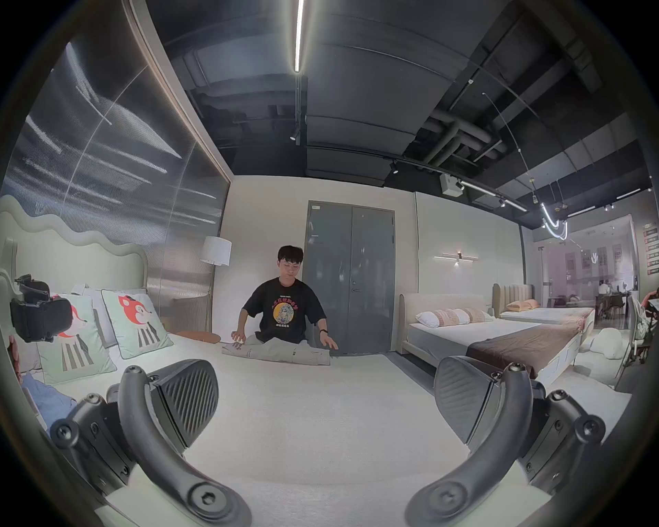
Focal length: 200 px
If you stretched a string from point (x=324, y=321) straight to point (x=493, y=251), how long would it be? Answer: The actual distance between point (x=324, y=321) and point (x=493, y=251) is close to 4.11 metres.
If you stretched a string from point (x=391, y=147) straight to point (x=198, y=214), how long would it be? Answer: The actual distance between point (x=391, y=147) and point (x=198, y=214) is close to 2.65 metres.
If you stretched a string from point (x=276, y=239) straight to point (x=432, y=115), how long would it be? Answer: The actual distance between point (x=276, y=239) and point (x=432, y=115) is close to 3.11 metres.
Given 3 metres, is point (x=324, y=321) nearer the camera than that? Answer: yes
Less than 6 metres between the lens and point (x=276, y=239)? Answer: yes
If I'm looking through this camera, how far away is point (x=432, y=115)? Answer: Point (x=432, y=115) appears at a camera distance of 2.11 metres.
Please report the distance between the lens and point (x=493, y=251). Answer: Looking through the camera, point (x=493, y=251) is about 3.27 metres away.
